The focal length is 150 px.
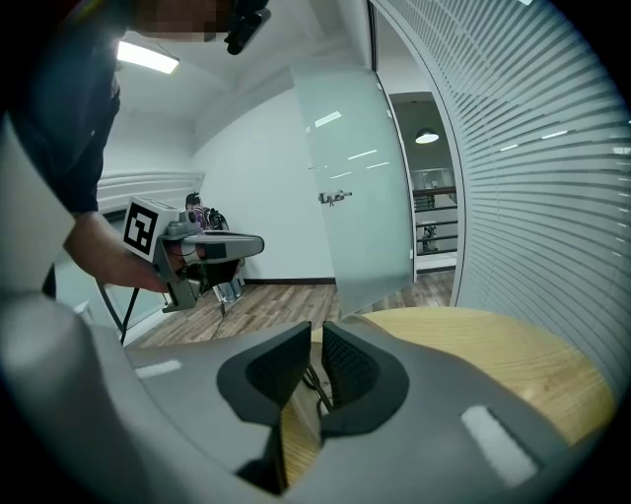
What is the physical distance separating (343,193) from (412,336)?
3.237ft

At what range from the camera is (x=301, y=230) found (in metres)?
1.770

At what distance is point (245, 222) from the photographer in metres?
1.987

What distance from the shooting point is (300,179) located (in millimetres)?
1577

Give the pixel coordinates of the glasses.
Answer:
[317,386]

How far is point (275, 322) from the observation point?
132.5cm

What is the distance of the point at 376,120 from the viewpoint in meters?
1.014

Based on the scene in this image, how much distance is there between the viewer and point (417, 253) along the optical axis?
1707 millimetres

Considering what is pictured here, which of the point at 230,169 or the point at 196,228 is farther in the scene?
the point at 230,169

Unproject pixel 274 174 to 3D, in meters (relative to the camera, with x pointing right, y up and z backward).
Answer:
(-0.527, 0.905, -1.642)

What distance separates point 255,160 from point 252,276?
1.685 m

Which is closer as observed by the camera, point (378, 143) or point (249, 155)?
point (378, 143)

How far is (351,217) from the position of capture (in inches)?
42.33

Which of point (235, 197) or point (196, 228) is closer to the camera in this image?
point (196, 228)

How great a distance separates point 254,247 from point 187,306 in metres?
0.140

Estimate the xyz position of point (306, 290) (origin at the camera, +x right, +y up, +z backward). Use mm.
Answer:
(-154, -513, -1818)

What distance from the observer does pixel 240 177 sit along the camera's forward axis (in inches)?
70.46

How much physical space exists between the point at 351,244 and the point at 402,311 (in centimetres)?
87.7
